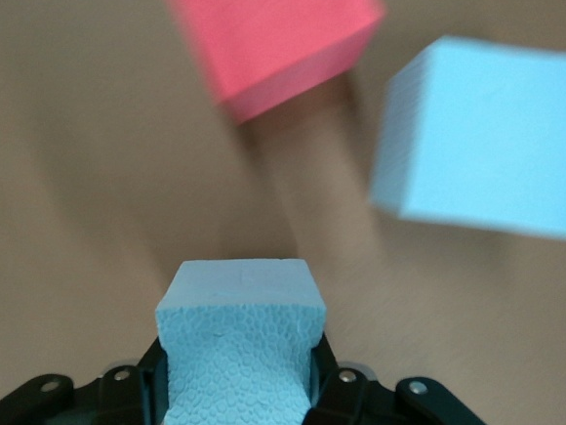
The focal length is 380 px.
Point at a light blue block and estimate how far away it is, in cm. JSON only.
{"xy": [241, 322], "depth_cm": 13.0}
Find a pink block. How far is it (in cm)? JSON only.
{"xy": [269, 36], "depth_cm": 12.9}
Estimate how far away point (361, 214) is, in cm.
19.1
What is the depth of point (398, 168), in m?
0.144
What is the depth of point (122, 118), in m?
0.194
